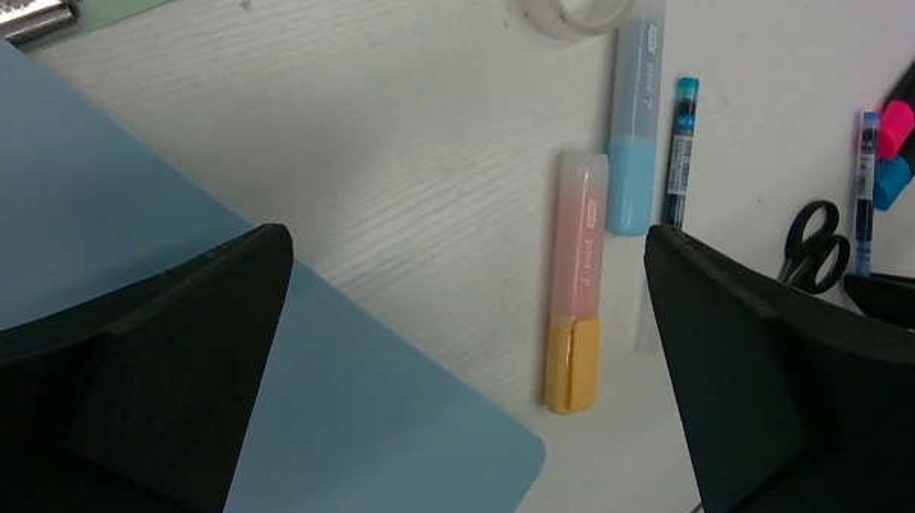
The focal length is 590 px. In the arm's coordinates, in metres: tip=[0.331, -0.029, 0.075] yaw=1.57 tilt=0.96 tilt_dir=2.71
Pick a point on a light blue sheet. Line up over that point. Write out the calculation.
Light blue sheet: pixel (365, 438)
Where the gripper would land: (360, 210)
Error right in the picture ≈ -0.002 m
Error up in the picture ≈ -0.083 m
Picture right, in the arm's axes = (cos(yaw), sin(yaw)) = (cos(1.57), sin(1.57)) = (0.001, 1.000)
Picture up, in the arm's axes = (-sin(yaw), cos(yaw)) = (-1.000, 0.001)
Move = error right × picture right + error up × picture up = -0.002 × (0.001, 1.000) + (-0.083) × (-1.000, 0.001) = (0.083, -0.002) m
New position = tip + move = (0.331, -0.029) + (0.083, -0.002) = (0.414, -0.031) m
Length of the move = √(0.083² + (-0.002)²) = 0.083 m
Lined up already (within 0.02 m)? 0.083 ≥ 0.02, so no
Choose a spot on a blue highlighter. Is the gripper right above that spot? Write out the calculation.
Blue highlighter: pixel (630, 150)
Where the gripper would land: (360, 210)
Error right in the picture ≈ 0.121 m
Error up in the picture ≈ 0.022 m
Picture right, in the arm's axes = (cos(yaw), sin(yaw)) = (cos(1.57), sin(1.57)) = (0.001, 1.000)
Picture up, in the arm's axes = (-sin(yaw), cos(yaw)) = (-1.000, 0.001)
Move = error right × picture right + error up × picture up = 0.121 × (0.001, 1.000) + 0.022 × (-1.000, 0.001) = (-0.022, 0.121) m
New position = tip + move = (0.331, -0.029) + (-0.022, 0.121) = (0.309, 0.092) m
Length of the move = √((-0.022)² + 0.121²) = 0.123 m
Lined up (within 0.02 m)? 0.123 ≥ 0.02, so no
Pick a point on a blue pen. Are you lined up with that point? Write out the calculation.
Blue pen: pixel (870, 120)
Where the gripper would land: (360, 210)
Error right in the picture ≈ 0.350 m
Error up in the picture ≈ 0.040 m
Picture right, in the arm's axes = (cos(yaw), sin(yaw)) = (cos(1.57), sin(1.57)) = (0.001, 1.000)
Picture up, in the arm's axes = (-sin(yaw), cos(yaw)) = (-1.000, 0.001)
Move = error right × picture right + error up × picture up = 0.350 × (0.001, 1.000) + 0.040 × (-1.000, 0.001) = (-0.040, 0.350) m
New position = tip + move = (0.331, -0.029) + (-0.040, 0.350) = (0.291, 0.321) m
Length of the move = √((-0.040)² + 0.350²) = 0.352 m
Lined up (within 0.02 m)? 0.352 ≥ 0.02, so no
